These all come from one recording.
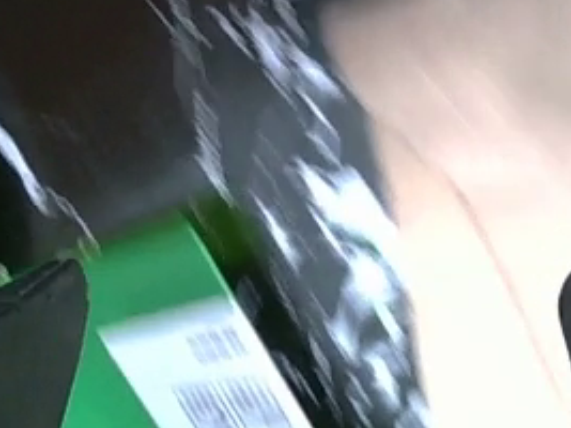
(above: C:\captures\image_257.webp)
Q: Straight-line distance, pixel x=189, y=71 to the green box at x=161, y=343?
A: approx. 3.2 in
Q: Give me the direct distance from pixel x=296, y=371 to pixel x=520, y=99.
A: approx. 4.3 in
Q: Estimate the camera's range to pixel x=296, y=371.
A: approx. 9.9 in
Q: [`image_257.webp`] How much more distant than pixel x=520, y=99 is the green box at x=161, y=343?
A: approx. 2.1 in
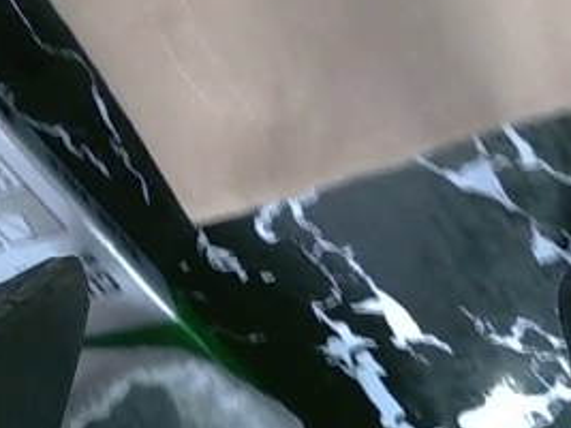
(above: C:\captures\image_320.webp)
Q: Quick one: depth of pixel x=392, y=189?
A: approx. 5.9 in
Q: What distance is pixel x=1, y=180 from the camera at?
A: approx. 5.8 in
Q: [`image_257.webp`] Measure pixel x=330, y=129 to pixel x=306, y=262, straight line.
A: approx. 1.6 in
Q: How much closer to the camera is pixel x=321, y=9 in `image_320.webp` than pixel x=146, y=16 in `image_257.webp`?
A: 3.4 in
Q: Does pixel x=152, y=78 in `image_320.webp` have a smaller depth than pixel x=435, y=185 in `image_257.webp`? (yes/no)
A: yes
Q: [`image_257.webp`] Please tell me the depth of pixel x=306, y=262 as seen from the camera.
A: approx. 9.2 in
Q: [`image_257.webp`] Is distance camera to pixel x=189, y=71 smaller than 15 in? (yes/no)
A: yes
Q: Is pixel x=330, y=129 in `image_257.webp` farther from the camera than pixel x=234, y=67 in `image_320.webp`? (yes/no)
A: yes
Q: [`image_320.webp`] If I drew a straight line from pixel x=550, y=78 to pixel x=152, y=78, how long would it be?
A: approx. 2.5 in
